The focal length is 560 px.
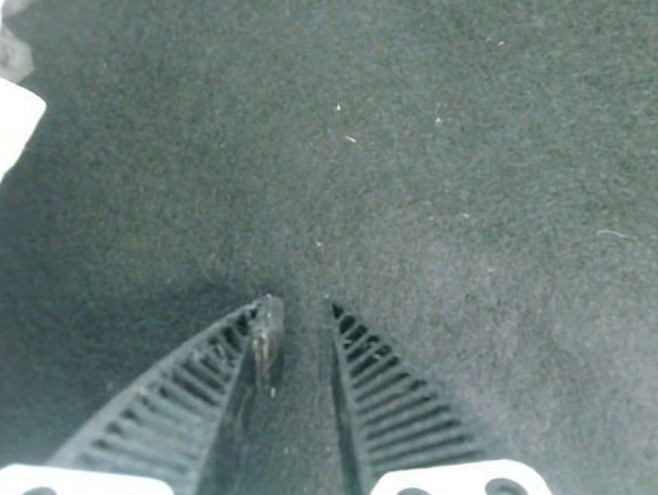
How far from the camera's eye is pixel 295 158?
0.147 metres

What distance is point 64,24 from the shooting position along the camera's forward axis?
150 millimetres

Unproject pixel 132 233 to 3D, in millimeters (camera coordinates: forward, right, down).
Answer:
(145, -51, -4)

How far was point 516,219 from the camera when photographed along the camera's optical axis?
14.6 centimetres

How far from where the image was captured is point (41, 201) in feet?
0.478

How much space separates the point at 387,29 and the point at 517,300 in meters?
0.079

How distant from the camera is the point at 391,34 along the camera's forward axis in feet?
0.491

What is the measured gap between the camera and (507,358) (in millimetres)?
143

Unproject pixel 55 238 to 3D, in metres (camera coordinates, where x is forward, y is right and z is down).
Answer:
(0.145, -0.071, -0.002)

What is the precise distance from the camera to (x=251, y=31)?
0.150m

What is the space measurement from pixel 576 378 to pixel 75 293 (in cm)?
12.8

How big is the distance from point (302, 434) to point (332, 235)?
0.050 meters

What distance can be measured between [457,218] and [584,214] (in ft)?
0.106

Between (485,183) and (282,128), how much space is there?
55 millimetres

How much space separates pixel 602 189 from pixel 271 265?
87 millimetres

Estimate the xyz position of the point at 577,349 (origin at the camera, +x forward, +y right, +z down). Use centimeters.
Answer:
(14.3, 6.2, 2.5)

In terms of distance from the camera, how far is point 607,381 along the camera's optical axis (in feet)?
0.469

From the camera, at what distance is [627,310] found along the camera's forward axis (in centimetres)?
14.4
